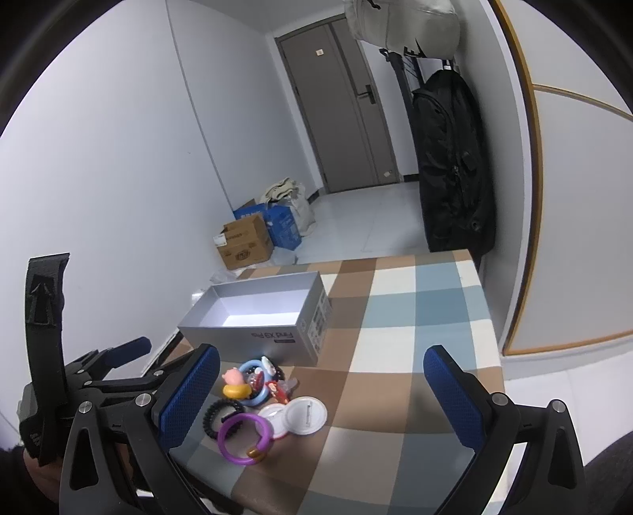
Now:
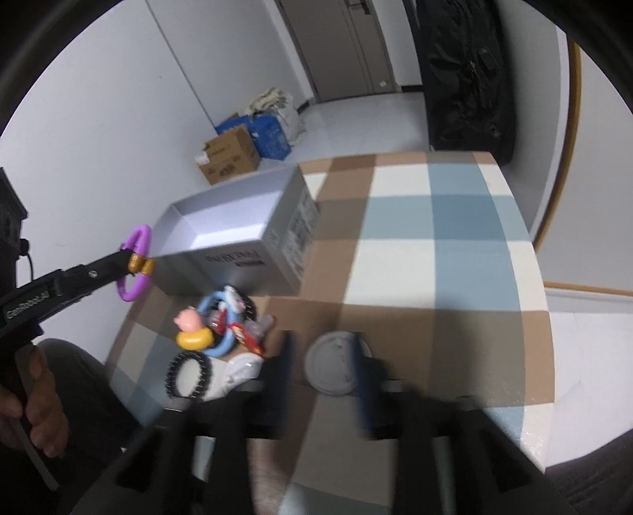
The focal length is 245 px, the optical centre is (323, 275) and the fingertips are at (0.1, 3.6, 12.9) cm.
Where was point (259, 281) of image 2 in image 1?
[287, 354]
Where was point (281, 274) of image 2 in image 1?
[306, 350]
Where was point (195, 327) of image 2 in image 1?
[237, 382]
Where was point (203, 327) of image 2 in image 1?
[243, 383]
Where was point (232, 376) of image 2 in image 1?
[265, 420]
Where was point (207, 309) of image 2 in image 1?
[245, 372]
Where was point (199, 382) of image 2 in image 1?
[234, 422]
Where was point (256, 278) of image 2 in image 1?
[285, 352]
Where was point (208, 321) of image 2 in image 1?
[247, 380]
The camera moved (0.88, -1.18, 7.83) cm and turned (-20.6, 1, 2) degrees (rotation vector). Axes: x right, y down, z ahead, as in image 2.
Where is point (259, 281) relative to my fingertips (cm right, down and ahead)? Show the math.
Match in image 1: (287, 354)
Lens distortion: small
With the camera's turn undone = (287, 354) rotated by (20.6, -1, -2) degrees = (286, 265)
Parallax in x = 286 − 259 = 27 px
Pixels from centre = 286 − 323 = -37 px
Depth = (focal length × move right − pixels from centre × move ahead) / parallax = (245 × 0.88 − (-37) × 7.83) / 27 = (215.6 − (-289.71)) / 27 = 505.31 / 27 = 18.7 cm
Right of the camera = (x − centre x) × depth / focal length = (259 − 323) × 18.7 / 245 = -4.9 cm
Down from the camera = (y − centre y) × depth / focal length = (281 − 275) × 18.7 / 245 = 0.5 cm
Offset = (right, down, depth) − fingertips = (-4.9, 0.5, 18.7) − (0.1, 3.6, 12.9) = (-5.0, -3.1, 5.8) cm
Between the fingers? no
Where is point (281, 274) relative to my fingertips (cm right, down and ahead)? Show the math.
Match in image 1: (306, 350)
Lens distortion: small
With the camera's turn undone = (306, 350) rotated by (20.6, -1, -2) degrees = (303, 260)
Parallax in x = 303 − 281 = 22 px
Pixels from centre = 303 − 323 = -20 px
Depth = (focal length × move right − pixels from centre × move ahead) / parallax = (245 × 0.88 − (-20) × 7.83) / 22 = (215.6 − (-156.6)) / 22 = 372.2 / 22 = 16.9 cm
Right of the camera = (x − centre x) × depth / focal length = (281 − 323) × 16.9 / 245 = -2.9 cm
Down from the camera = (y − centre y) × depth / focal length = (274 − 275) × 16.9 / 245 = -0.1 cm
Offset = (right, down, depth) − fingertips = (-2.9, -0.1, 16.9) − (0.1, 3.6, 12.9) = (-3.0, -3.7, 4.0) cm
Between the fingers? no
